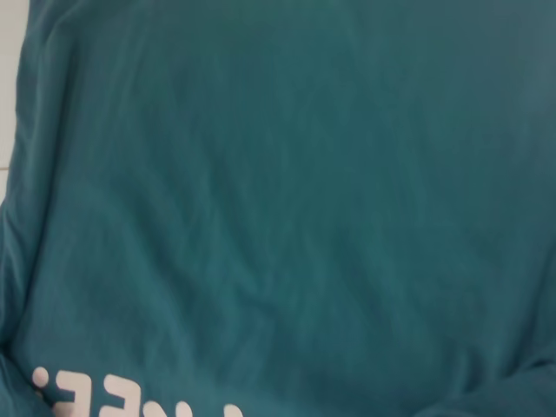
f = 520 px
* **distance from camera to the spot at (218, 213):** 383mm
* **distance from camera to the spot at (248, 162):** 393mm
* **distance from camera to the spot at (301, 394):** 308mm
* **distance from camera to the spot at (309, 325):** 324mm
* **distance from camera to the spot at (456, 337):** 294mm
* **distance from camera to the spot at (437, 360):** 292mm
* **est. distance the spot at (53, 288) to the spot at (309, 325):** 208mm
